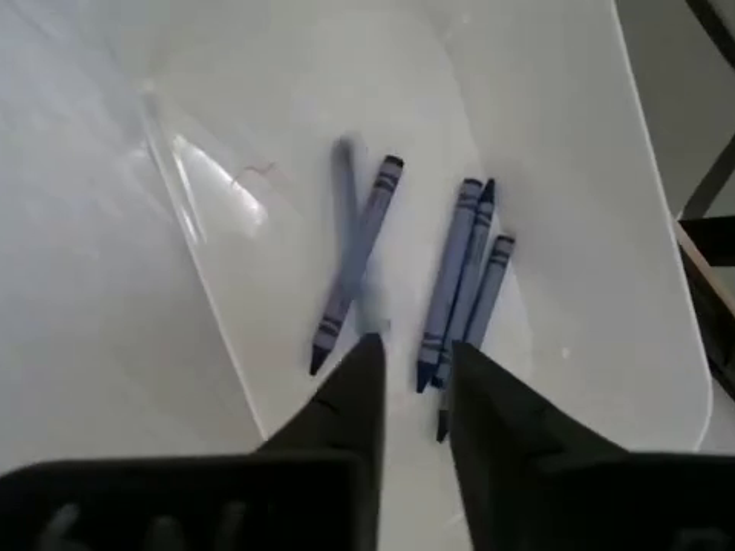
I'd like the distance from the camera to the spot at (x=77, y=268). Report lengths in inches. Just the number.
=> 7.6
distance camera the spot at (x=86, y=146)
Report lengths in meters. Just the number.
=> 0.198
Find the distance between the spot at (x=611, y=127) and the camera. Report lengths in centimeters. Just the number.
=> 17.1
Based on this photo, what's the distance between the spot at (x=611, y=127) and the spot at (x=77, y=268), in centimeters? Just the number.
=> 20.5
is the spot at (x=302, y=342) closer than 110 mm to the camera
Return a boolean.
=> false
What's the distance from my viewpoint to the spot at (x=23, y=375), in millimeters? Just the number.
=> 186
